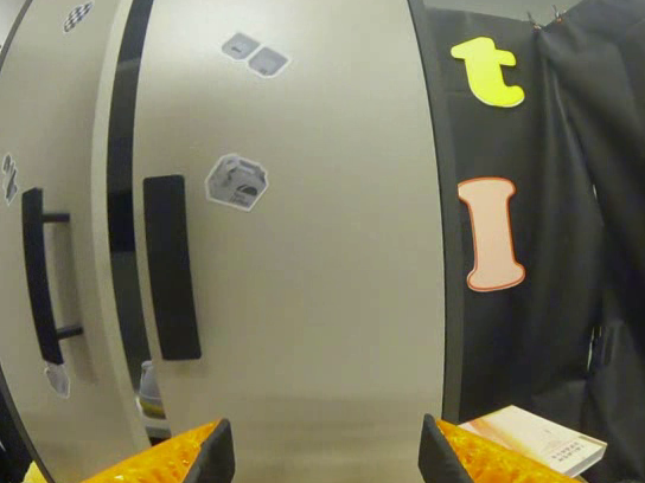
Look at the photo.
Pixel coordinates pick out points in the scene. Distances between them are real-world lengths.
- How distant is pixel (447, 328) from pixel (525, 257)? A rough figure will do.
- Around 70 cm.
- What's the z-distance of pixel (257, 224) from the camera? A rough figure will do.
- Around 27 cm.
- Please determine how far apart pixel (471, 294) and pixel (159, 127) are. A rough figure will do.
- Around 79 cm.
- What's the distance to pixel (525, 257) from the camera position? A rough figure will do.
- Around 86 cm.
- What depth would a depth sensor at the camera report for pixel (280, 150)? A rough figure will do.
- Around 27 cm.
